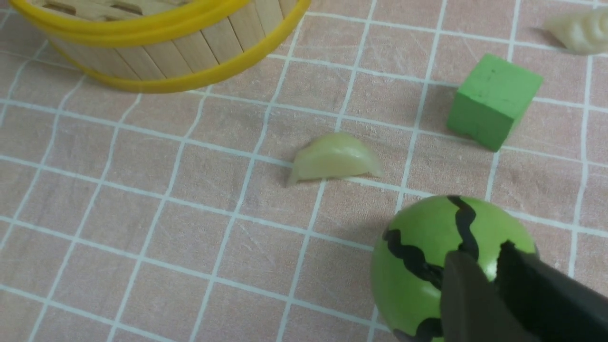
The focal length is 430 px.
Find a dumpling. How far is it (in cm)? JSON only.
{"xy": [336, 157], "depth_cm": 25.0}
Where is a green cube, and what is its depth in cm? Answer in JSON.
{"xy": [499, 88], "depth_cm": 23.9}
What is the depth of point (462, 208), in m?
0.187
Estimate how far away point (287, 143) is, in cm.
28.2
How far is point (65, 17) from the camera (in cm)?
24.7
